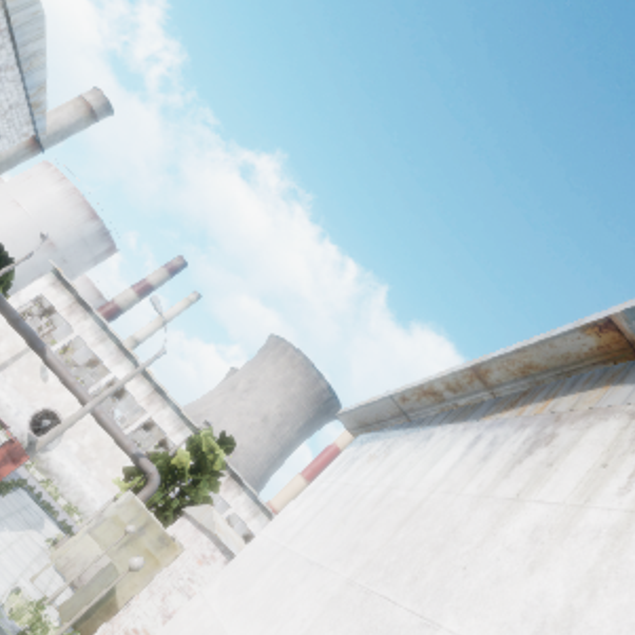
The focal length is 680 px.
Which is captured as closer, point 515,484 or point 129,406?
point 515,484

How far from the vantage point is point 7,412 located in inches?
2095

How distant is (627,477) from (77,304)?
54403 millimetres

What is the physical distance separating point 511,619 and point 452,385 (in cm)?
545

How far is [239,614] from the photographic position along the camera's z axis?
32.4 feet

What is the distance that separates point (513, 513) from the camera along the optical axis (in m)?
6.18

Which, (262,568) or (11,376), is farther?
(11,376)

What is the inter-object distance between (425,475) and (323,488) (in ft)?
12.7

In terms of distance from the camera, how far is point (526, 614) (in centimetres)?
477

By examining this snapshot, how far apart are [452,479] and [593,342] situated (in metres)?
2.37

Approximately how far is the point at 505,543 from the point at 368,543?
287 centimetres

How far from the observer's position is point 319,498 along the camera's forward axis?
1207 centimetres

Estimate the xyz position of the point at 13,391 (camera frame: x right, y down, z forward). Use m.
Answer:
(-21.04, 5.15, 53.55)

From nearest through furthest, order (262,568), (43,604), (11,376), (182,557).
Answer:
(262,568) < (43,604) < (182,557) < (11,376)

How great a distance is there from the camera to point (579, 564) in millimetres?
4766

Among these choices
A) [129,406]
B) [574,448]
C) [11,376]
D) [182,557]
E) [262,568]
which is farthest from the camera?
[129,406]

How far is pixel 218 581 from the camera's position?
12.4m

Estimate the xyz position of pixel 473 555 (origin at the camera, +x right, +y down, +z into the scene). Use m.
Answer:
(1.48, 2.17, 6.10)

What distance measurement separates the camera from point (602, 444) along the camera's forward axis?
5.96 m

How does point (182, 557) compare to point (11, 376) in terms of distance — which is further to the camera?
point (11, 376)

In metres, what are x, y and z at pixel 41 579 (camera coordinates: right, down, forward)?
(-9.49, 9.32, 26.82)

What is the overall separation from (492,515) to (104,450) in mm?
51220

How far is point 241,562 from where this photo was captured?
12.4 meters
